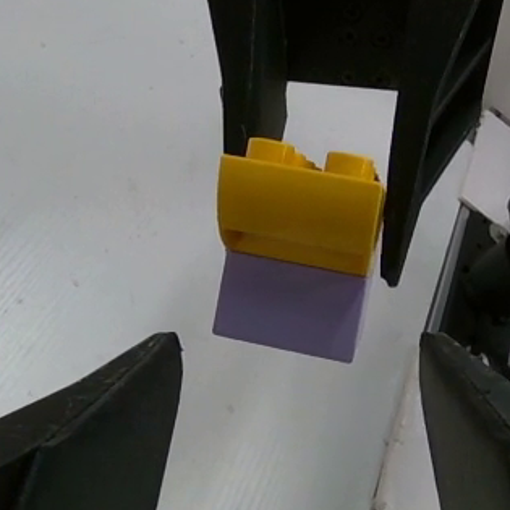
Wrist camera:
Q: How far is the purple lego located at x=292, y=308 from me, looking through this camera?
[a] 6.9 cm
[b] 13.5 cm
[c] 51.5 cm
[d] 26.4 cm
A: [b]
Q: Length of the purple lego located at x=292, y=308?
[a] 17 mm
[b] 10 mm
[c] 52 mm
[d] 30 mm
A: [d]
